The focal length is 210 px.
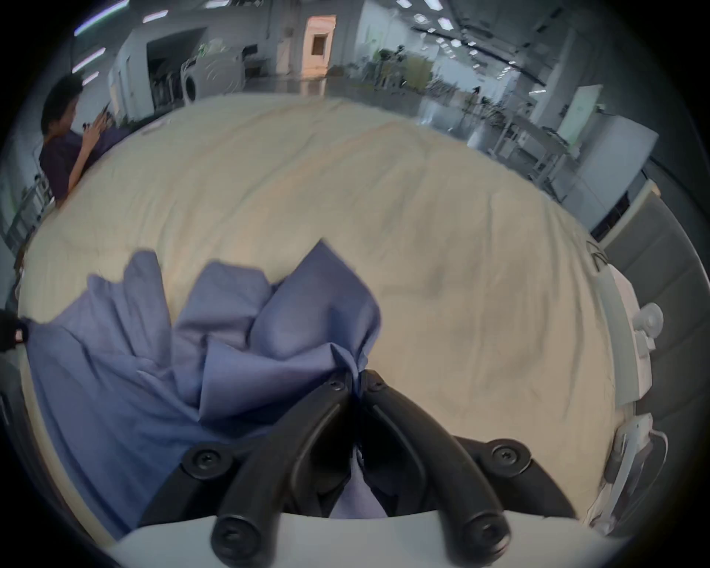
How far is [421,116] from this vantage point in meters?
2.55

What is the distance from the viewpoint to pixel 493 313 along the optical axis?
0.17 metres

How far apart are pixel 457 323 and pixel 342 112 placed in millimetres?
547

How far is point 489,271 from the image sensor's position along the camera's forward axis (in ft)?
0.66

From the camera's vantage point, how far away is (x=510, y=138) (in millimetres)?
2043

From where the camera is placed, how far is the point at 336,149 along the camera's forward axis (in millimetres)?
283

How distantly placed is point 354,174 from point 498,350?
10.09 inches

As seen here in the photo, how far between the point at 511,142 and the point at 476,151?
309.3cm

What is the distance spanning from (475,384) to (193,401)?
0.20 metres

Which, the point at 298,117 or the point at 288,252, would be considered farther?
the point at 298,117

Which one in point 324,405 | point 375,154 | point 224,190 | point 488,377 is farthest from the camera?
point 375,154

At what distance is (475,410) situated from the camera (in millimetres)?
126

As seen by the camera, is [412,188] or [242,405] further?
[412,188]

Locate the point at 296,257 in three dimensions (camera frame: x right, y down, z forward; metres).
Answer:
(-0.048, -0.022, 0.170)

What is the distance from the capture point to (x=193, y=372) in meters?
0.10

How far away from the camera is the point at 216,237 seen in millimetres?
167

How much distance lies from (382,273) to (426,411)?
0.11 meters

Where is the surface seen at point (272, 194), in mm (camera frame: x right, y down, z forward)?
(-91, -99, 207)

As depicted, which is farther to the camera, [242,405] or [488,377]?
[488,377]

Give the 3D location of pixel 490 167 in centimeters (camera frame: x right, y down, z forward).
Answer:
(33.2, -28.7, 39.5)

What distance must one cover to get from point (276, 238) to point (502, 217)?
0.32m

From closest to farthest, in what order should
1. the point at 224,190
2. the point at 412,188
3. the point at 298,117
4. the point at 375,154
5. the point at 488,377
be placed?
1. the point at 488,377
2. the point at 224,190
3. the point at 412,188
4. the point at 375,154
5. the point at 298,117

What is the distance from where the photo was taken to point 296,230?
0.606ft
